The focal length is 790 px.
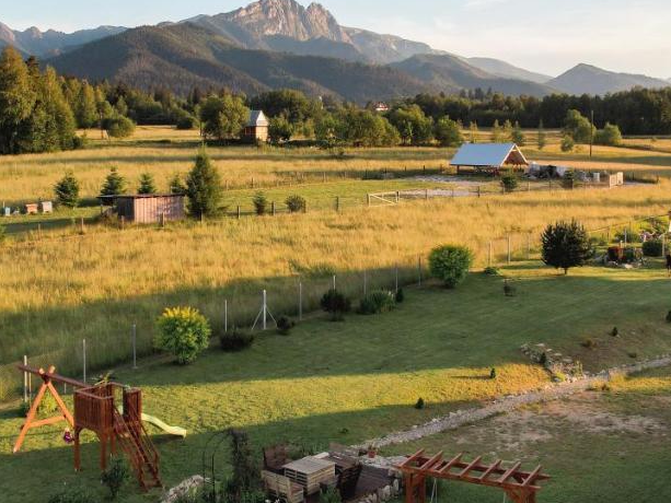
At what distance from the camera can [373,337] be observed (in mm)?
25620

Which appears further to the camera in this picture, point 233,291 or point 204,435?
point 233,291

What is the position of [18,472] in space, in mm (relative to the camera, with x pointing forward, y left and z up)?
(15901, 6291, -4366)

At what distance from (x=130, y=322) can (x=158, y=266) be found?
7986 millimetres

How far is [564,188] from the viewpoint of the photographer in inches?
2659

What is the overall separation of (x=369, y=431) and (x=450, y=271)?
14.3 m

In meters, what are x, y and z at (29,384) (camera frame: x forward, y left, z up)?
(20.62, 7.93, -3.41)

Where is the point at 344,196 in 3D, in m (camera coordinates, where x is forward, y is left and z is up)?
(60.36, -0.65, 4.28)

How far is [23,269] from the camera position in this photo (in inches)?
1290

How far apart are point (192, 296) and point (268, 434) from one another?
11.9 meters

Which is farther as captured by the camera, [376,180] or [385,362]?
[376,180]

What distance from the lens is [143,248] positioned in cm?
3742

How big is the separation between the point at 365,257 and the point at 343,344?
37.8 feet

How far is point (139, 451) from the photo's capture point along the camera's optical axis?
15.3 metres

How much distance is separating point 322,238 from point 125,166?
44674mm

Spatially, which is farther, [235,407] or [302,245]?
[302,245]

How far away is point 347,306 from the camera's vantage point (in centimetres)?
2827

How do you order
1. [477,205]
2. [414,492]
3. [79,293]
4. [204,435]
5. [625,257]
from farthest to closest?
[477,205]
[625,257]
[79,293]
[204,435]
[414,492]

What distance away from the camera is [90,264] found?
3413 cm

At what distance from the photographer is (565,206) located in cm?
5434

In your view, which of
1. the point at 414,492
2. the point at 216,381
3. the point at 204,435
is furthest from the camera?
the point at 216,381

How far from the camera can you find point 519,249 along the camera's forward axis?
3951 cm

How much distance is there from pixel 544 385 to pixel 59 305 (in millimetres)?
16616
